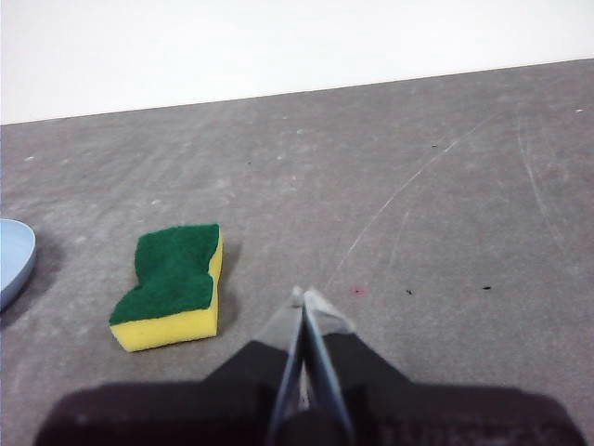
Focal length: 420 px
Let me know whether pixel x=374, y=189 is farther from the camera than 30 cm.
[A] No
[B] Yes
B
